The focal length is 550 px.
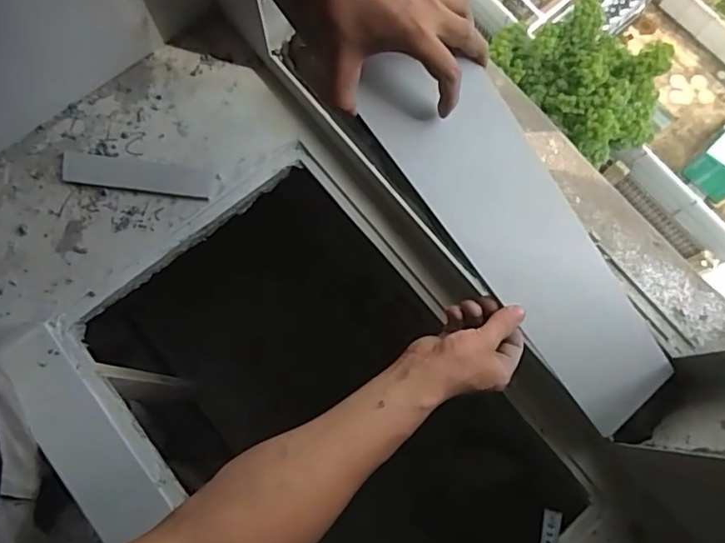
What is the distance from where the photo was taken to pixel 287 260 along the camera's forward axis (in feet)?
5.763

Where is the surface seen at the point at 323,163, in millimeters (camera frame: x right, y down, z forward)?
(-61, -167, 856)

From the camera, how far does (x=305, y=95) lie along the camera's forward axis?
2.787 feet

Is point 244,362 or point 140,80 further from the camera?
point 244,362

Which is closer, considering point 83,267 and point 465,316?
point 465,316

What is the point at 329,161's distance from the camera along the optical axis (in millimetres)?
850

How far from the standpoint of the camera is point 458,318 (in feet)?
1.984

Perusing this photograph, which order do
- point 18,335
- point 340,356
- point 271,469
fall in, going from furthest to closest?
point 340,356 → point 18,335 → point 271,469

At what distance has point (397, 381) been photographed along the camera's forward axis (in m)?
0.542

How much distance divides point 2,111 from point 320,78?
0.486 m

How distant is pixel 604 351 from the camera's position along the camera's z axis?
68.6 cm

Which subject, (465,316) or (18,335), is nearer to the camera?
(465,316)

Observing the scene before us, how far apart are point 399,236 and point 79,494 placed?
56.2 centimetres

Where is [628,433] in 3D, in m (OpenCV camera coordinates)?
(0.347, 0.211, 0.720)

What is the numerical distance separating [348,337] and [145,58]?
1.022m

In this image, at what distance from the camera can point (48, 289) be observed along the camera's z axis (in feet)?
2.638

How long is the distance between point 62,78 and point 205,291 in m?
0.979

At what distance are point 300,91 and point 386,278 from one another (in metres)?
0.907

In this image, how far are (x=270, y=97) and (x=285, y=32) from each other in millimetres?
100

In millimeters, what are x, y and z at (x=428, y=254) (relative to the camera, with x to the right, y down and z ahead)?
(93, -24, 786)

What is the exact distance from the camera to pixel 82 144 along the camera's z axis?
2.817 ft

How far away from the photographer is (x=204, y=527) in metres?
0.430

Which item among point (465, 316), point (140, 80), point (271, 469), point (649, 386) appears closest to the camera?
point (271, 469)
